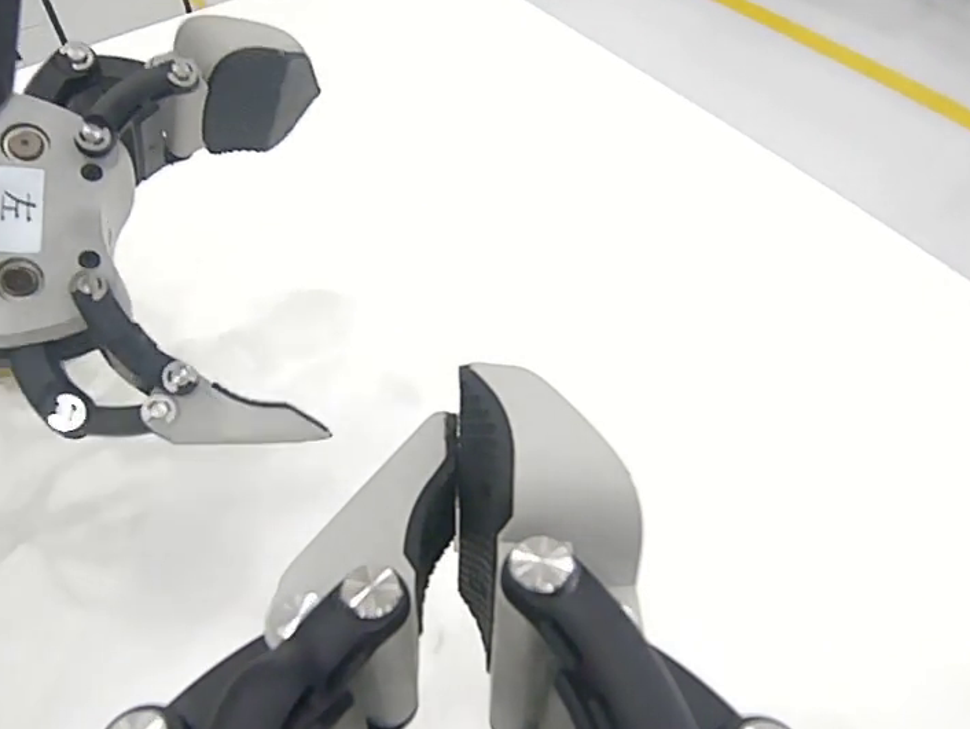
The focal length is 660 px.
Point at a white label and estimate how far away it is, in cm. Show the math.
Position in the image: (15, 223)
Edges: (15, 254), (19, 167)
Size in the image = sqrt((19 - 15)^2 + (254 - 167)^2) = 87 px
Real size ≈ 2.4 cm
Depth = focal length * real size / size in the image = 660 * 2.4 / 87 = 18.2 cm
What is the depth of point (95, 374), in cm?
28.7
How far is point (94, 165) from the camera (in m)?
0.185
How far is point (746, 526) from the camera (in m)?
0.217
